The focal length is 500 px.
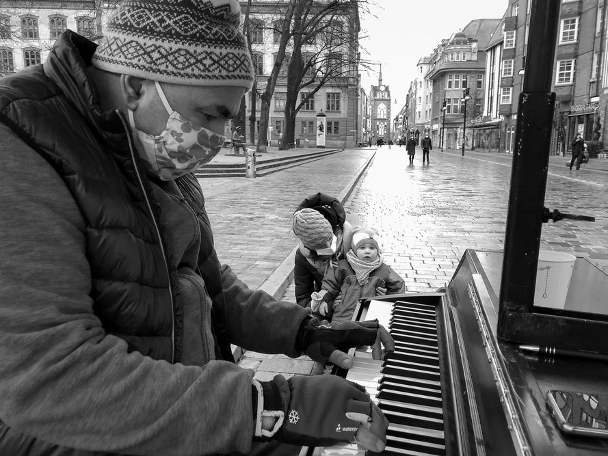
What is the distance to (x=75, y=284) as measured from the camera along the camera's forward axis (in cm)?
112

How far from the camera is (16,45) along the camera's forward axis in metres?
52.3

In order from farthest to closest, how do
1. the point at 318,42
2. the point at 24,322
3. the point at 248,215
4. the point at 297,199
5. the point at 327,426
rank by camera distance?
the point at 318,42, the point at 297,199, the point at 248,215, the point at 327,426, the point at 24,322

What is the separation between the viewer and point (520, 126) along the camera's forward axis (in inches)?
50.2

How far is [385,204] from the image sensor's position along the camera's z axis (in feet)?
39.8

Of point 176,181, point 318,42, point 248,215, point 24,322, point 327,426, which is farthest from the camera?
point 318,42

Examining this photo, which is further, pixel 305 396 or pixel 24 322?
pixel 305 396

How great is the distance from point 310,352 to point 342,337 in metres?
0.14

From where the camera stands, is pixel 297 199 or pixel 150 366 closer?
pixel 150 366

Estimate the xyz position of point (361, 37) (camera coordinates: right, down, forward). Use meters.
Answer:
(3.73, -12.31, 32.18)

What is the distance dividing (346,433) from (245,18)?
2683 centimetres

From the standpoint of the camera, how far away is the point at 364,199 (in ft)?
42.4

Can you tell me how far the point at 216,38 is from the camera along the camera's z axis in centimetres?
137

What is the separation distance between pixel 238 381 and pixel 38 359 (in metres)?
0.43

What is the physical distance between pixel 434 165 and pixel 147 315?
30074 mm

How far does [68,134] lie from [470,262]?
1.89 metres

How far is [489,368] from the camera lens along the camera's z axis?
1390 millimetres

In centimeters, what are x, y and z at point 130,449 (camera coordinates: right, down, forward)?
(-38, 48, 110)

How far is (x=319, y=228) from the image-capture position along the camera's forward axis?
398 cm

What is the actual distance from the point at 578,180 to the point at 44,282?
19985mm

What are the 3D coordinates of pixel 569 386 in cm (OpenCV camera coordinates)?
(63, 38, 117)

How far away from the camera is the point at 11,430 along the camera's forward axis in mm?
1108

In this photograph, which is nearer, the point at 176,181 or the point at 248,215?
the point at 176,181
